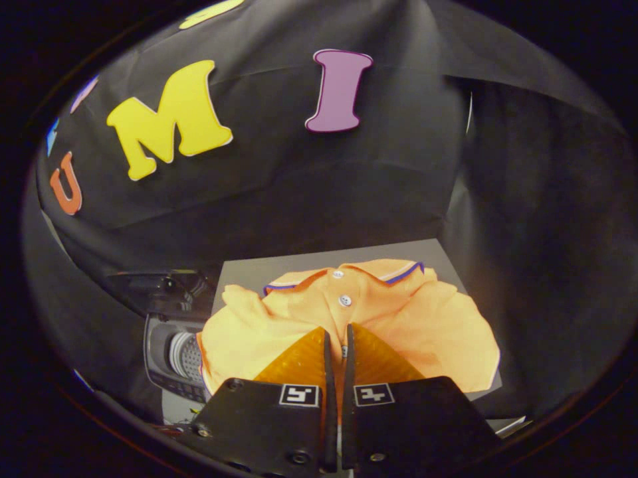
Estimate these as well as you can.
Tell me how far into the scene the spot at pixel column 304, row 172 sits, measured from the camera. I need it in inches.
approximately 22.0 in
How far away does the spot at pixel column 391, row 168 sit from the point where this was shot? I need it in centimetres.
approximately 54.1 cm
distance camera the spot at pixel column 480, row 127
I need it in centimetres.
approximately 33.5 cm
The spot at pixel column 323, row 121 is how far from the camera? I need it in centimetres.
approximately 45.3 cm
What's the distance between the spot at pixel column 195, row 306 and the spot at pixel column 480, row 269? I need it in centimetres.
approximately 79.8 cm
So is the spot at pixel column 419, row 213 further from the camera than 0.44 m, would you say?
yes
